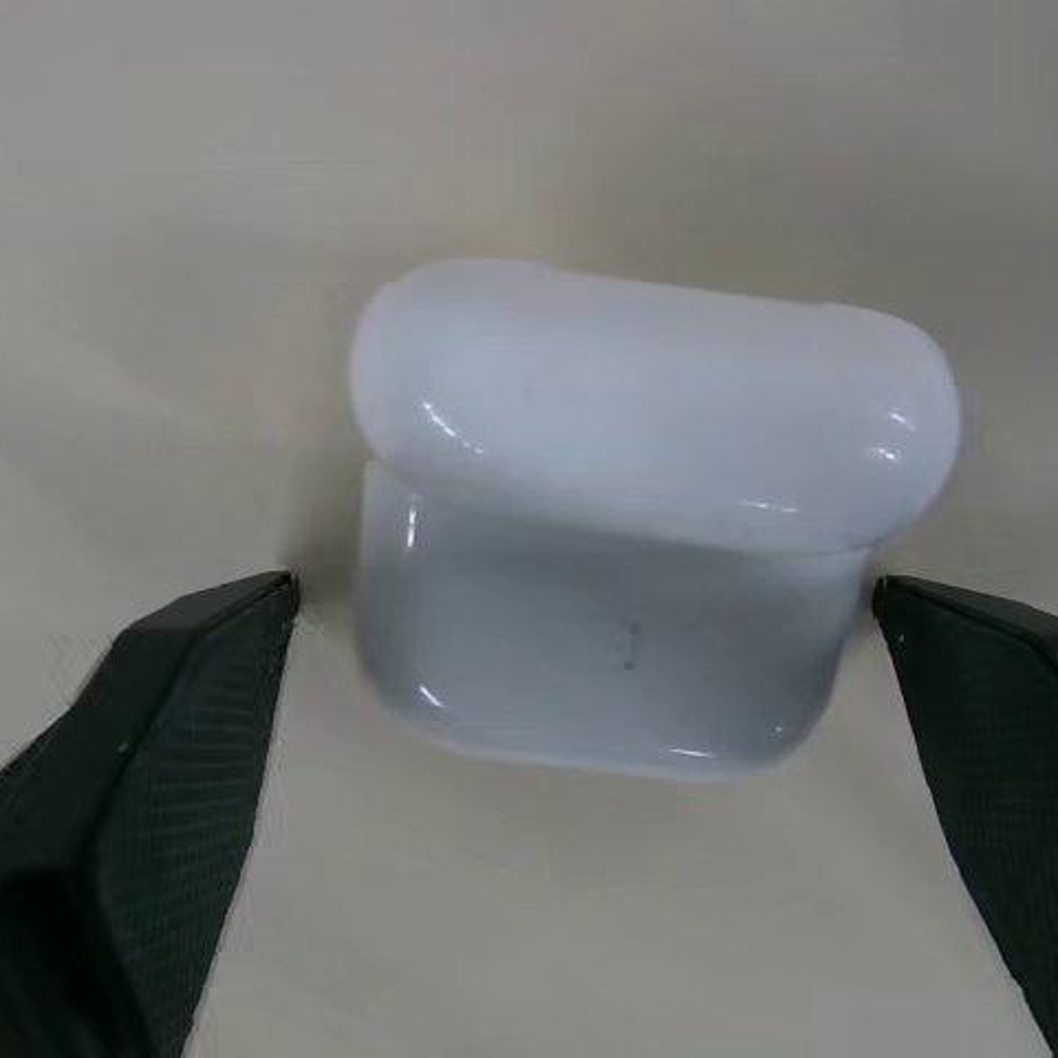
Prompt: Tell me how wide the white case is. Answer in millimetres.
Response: 51 mm.

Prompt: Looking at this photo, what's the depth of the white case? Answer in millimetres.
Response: 73 mm.

